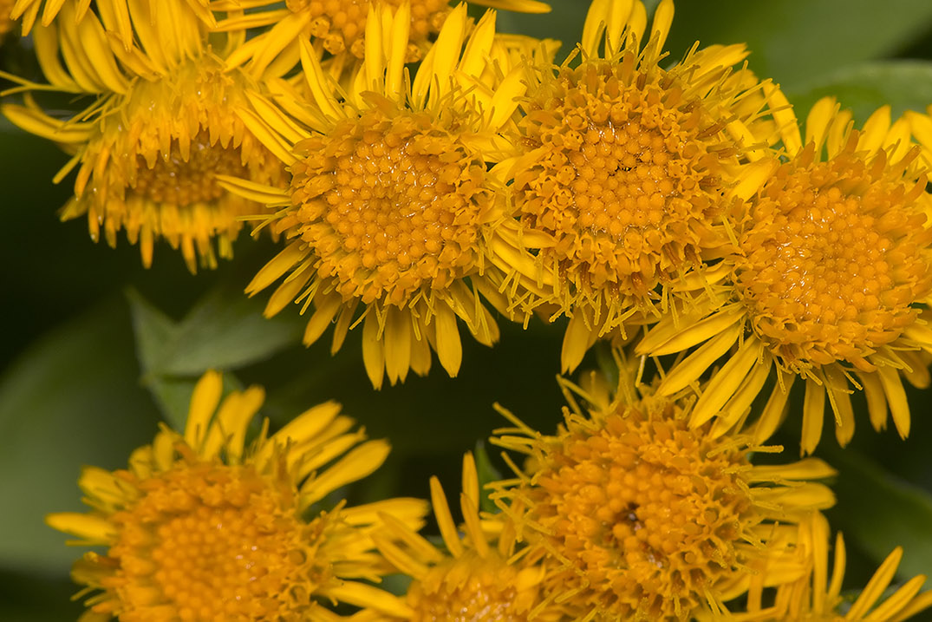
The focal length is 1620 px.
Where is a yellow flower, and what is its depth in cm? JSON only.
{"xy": [625, 171], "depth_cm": 12.5}
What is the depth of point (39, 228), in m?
0.160
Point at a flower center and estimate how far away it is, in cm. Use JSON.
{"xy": [622, 175], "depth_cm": 12.4}
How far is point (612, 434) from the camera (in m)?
0.130
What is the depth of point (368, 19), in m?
0.128
